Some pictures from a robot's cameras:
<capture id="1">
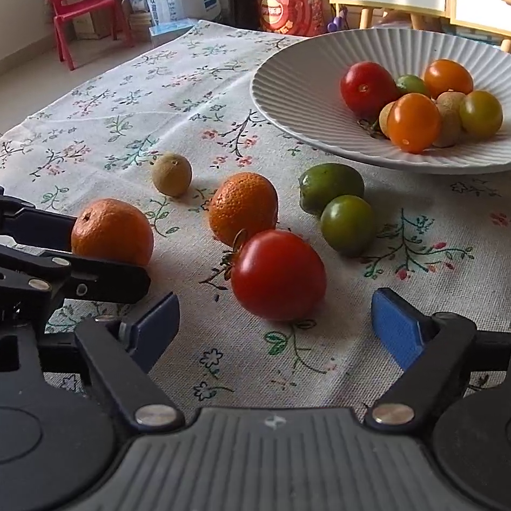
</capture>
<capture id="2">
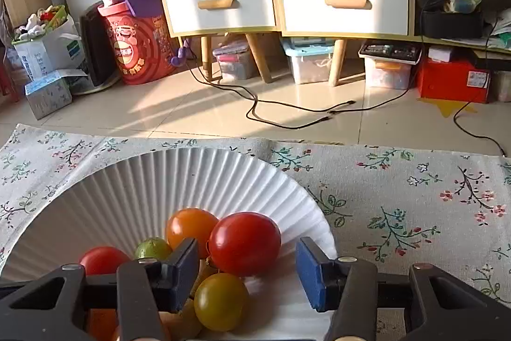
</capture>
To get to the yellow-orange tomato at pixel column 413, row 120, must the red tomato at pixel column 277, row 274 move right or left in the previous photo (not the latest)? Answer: right
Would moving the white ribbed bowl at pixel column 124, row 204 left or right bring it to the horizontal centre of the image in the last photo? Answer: right
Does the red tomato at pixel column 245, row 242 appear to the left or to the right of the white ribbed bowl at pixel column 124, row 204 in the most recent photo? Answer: right
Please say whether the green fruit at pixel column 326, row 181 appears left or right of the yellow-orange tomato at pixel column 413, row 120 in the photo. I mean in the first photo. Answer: left
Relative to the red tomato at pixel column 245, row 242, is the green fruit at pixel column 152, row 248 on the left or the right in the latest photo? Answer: left
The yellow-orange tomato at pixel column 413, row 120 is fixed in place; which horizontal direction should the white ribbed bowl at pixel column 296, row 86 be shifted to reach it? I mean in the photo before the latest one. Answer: right
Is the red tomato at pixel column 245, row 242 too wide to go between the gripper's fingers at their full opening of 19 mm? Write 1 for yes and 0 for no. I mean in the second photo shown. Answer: 1
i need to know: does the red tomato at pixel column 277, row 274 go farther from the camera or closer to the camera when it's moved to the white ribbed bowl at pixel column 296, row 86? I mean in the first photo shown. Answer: farther
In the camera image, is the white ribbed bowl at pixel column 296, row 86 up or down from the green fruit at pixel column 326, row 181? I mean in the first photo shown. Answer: up
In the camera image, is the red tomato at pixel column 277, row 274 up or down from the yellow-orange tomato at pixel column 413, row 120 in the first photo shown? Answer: down
